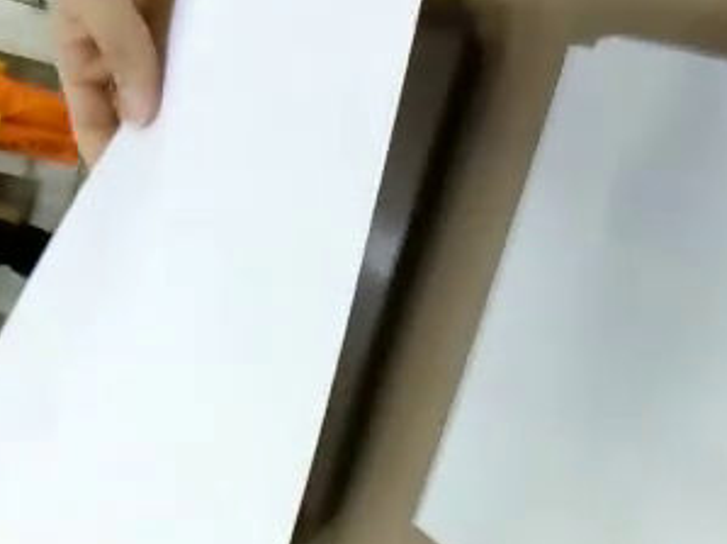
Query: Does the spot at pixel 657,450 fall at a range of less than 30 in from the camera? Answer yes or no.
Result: yes
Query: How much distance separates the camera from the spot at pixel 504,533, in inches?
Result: The camera is 17.6 in from the spot at pixel 504,533.
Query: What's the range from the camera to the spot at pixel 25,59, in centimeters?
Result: It's about 379.7 cm away.
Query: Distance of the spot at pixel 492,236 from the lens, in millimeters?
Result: About 505 mm.
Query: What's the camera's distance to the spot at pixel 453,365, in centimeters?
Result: Depth: 51.0 cm.
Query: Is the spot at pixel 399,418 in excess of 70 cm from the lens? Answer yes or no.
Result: no
